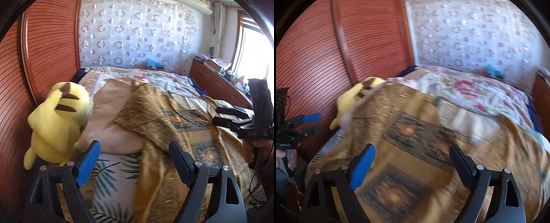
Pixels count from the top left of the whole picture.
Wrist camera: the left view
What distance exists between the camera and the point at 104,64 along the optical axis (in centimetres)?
171.4

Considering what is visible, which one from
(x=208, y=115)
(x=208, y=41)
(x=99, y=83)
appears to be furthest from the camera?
(x=208, y=41)

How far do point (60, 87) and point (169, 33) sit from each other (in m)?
1.92

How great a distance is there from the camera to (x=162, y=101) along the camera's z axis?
321 millimetres

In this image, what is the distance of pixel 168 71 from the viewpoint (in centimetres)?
187.8

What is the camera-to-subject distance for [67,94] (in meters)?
0.36

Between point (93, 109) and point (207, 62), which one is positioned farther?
point (207, 62)

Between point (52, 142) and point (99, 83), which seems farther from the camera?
point (99, 83)

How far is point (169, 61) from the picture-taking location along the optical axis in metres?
1.74

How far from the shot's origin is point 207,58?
1.41 metres

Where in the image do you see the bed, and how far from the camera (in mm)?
[154,77], 1102 mm

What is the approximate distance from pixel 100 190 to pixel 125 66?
193.5 cm

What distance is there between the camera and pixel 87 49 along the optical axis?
1.48 meters

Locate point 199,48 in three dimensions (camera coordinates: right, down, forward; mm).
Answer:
(1342, -1367, 1529)

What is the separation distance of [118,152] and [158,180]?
87 mm

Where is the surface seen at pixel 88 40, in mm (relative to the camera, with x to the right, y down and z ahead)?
(-785, -1289, 1371)

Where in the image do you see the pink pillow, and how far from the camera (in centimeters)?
(109, 130), 19.9 centimeters

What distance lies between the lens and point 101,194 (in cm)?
13.0

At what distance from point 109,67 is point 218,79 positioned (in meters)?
1.62

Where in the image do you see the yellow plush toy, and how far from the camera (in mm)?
(58, 123), 273 mm

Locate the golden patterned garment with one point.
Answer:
(171, 123)
